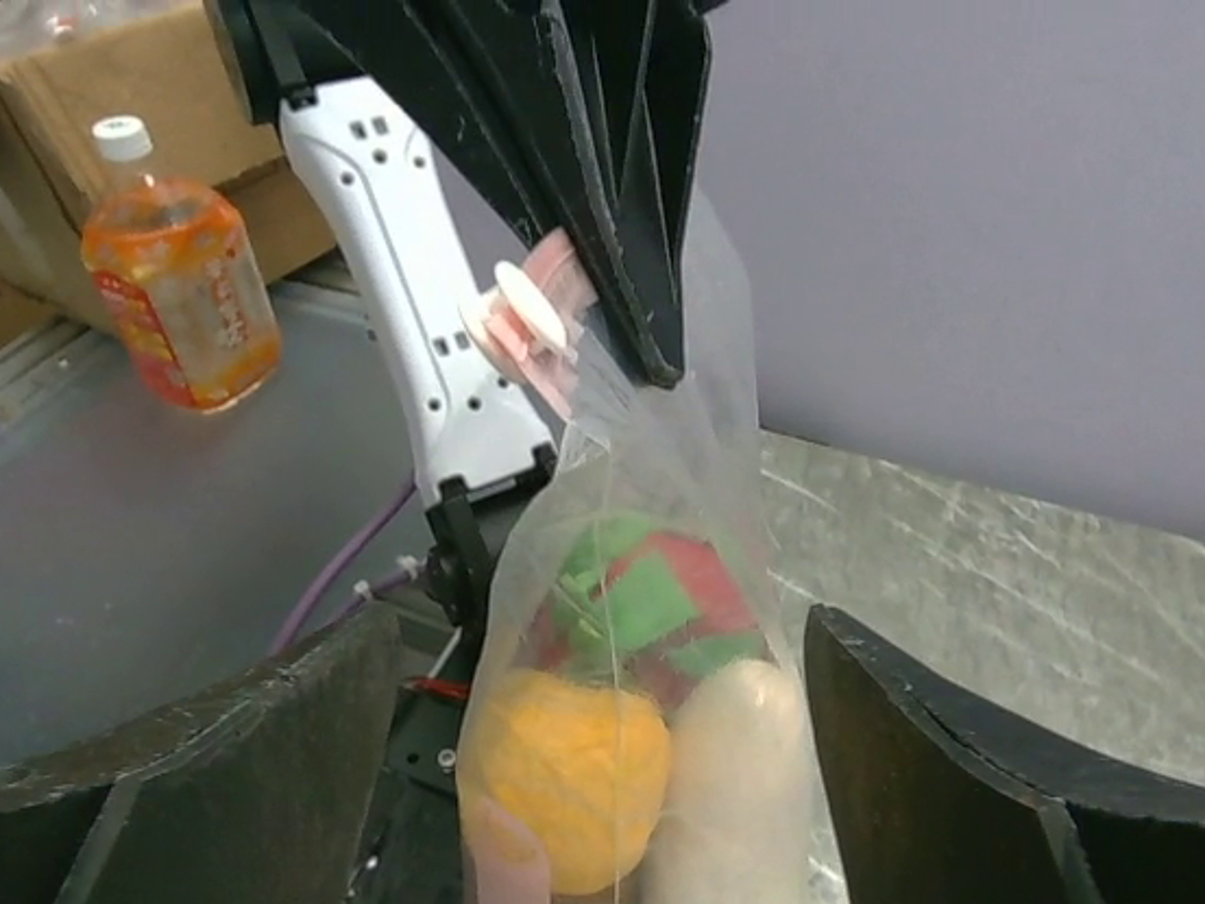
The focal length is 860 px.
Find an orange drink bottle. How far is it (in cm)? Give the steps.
Position in the image: (181, 273)
Edge pixels: (103, 121), (241, 397)
Size in the image = √((241 − 103)² + (397 − 121)²) = 309 px
Real size ≈ 20.7 cm
Depth = focal length × real size / size in the image = 860 × 20.7 / 309 = 57.6 cm
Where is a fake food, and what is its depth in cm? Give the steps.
Position in the image: (569, 774)
Edge pixels: (477, 766), (659, 808)
Size in the image = √((659 − 477)² + (808 − 766)²) = 187 px
Real size ≈ 4.9 cm
Depth = focal length × real size / size in the image = 860 × 4.9 / 187 = 22.5 cm
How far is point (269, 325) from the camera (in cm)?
67.5
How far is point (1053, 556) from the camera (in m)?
0.58
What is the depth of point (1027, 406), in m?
0.61
